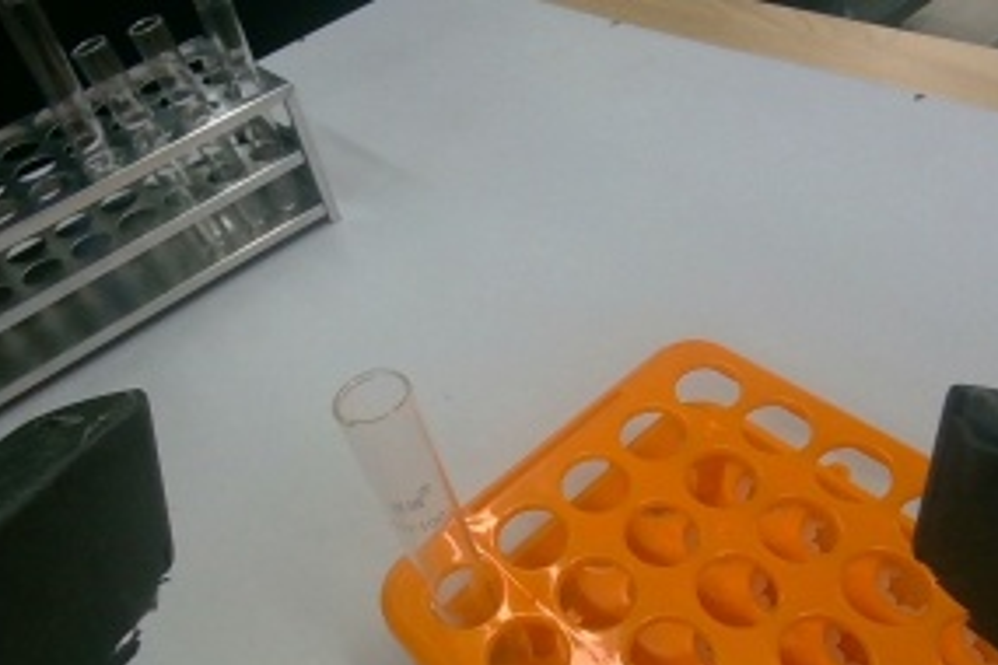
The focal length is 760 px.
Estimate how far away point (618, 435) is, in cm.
20.8
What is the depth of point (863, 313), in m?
0.288
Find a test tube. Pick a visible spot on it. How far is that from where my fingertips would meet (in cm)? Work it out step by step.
Where the fingertips would meet: pixel (545, 464), depth ≈ 11.2 cm
Test tube: pixel (376, 411), depth ≈ 14.1 cm
Ahead = object depth - fingertip depth = 14.1 - 11.2 = 2.9 cm
Right of the fingertips ≈ -2.9 cm
Down from the fingertips ≈ -0.8 cm
Total distance = sqrt(ahead^2 + right^2 + down^2) = sqrt(2.9^2 + (-2.9)^2 + (-0.8)^2) = 4.2 cm
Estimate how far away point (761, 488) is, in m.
0.190
